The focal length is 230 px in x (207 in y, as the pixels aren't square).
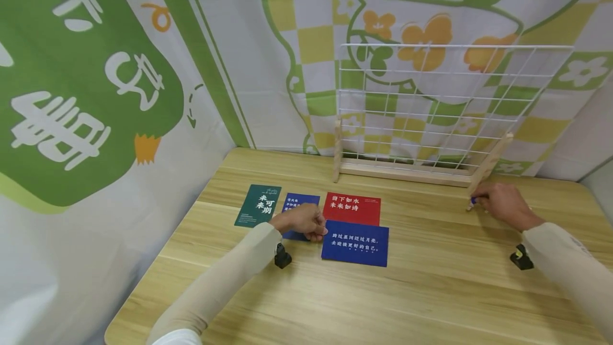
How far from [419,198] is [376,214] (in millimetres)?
127

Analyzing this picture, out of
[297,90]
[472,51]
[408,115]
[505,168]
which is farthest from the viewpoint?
[505,168]

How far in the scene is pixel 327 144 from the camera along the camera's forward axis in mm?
701

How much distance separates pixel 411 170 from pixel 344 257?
0.319 meters

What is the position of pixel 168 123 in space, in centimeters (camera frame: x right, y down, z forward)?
(-34.4, -12.7, 55.6)

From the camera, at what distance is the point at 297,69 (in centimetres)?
51.9

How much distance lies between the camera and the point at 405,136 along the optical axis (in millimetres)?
598

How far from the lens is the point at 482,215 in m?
0.566

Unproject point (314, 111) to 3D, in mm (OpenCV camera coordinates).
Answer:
(2, -171, 596)

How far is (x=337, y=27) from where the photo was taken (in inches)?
18.35

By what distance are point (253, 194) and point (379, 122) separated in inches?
16.00

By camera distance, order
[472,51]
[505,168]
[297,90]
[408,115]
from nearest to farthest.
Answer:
[472,51] → [408,115] → [297,90] → [505,168]

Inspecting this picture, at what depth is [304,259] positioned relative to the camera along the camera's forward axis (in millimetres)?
529

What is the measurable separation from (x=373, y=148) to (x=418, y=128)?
0.472ft

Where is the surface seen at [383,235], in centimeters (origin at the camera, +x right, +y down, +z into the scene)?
(15.7, 15.8, 52.7)

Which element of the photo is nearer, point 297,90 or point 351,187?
point 297,90

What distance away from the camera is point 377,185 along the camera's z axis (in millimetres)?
647

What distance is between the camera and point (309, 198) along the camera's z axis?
64.0 cm

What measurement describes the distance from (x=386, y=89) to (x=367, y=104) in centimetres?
6.8

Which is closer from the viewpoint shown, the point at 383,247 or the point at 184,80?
the point at 383,247

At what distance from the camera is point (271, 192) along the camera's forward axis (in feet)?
2.182

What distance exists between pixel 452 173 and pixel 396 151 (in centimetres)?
15.5

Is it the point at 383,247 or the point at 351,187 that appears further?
the point at 351,187
